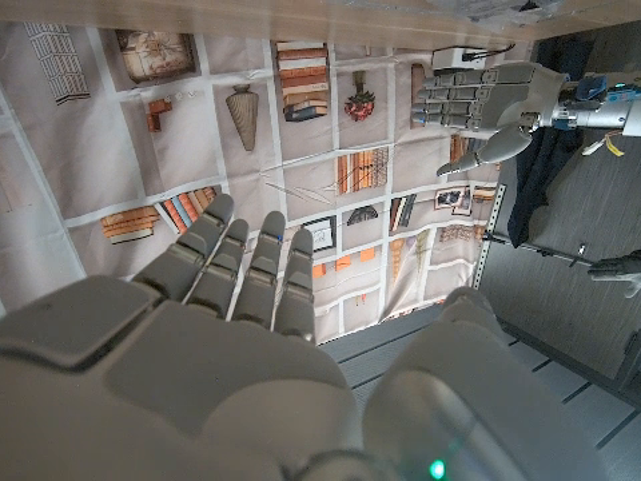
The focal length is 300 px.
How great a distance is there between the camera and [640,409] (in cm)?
172.8

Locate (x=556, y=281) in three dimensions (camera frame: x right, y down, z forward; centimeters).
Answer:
(147.3, 24.3, 205.0)

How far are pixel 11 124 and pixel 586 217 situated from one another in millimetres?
2459

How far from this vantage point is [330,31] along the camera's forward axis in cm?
64.6

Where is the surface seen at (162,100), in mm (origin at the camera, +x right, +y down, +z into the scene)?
(-339, -275, 607)

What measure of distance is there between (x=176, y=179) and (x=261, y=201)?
217 mm

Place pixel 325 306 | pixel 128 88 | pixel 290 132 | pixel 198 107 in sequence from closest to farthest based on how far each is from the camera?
pixel 128 88
pixel 198 107
pixel 290 132
pixel 325 306

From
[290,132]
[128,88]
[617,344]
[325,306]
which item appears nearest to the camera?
[128,88]

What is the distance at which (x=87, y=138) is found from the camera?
56.5 cm

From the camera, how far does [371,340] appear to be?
2.189 meters

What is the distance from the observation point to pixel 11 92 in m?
0.492

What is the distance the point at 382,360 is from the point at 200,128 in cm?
182.5

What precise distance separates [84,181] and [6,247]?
8.11 inches

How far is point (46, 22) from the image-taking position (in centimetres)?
46.6

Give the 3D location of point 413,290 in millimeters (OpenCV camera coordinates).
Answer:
(358, 184, 1212)

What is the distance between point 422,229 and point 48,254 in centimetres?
109.9

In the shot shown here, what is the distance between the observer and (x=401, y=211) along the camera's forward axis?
1.042 m

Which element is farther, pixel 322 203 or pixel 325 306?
pixel 325 306

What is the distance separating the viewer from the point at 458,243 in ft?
4.073

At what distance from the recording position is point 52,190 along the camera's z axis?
56.3 centimetres

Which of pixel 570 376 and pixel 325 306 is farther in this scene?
pixel 570 376

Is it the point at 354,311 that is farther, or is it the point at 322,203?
the point at 354,311

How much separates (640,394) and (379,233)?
5.966 ft
